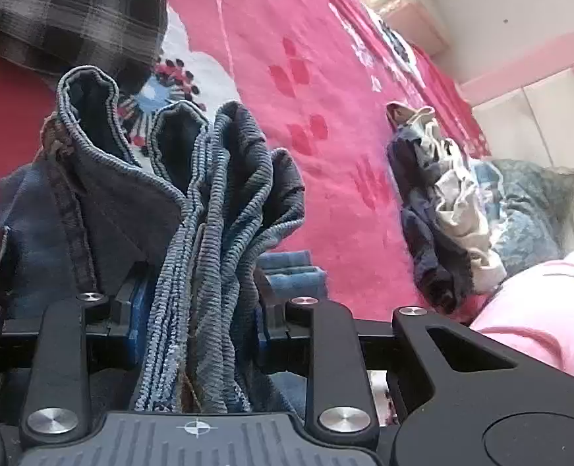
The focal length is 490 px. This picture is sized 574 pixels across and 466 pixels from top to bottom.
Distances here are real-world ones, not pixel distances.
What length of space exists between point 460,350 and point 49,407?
73 millimetres

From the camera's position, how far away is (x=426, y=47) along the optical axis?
1603 millimetres

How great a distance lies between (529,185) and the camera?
1.251 metres

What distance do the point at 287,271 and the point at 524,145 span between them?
129.4cm

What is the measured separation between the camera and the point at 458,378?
7.7cm

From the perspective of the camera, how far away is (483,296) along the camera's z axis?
89.1 cm

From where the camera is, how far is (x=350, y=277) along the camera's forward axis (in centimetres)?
57.0

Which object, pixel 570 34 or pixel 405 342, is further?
pixel 570 34

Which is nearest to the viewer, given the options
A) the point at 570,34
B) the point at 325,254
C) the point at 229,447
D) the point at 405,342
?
the point at 229,447

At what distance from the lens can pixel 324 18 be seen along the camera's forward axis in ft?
2.615

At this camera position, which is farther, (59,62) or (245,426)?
(59,62)

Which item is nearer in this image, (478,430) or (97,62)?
(478,430)

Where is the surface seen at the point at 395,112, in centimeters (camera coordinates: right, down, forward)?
(20.6, -21.6, 87.9)

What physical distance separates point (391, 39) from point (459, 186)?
0.492 meters

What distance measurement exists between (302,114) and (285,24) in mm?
159

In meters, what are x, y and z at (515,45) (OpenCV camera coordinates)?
(0.851, -0.629, 1.549)

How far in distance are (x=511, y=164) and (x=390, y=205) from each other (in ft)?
2.501

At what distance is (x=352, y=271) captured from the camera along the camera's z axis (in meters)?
0.579

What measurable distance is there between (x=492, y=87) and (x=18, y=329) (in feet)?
5.491

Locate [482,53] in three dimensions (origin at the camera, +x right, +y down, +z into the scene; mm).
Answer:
(739, -618, 1621)

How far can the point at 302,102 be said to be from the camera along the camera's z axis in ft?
2.059

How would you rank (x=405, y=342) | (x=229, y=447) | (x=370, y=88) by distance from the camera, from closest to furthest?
(x=229, y=447), (x=405, y=342), (x=370, y=88)

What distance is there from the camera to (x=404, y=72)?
1.066 m
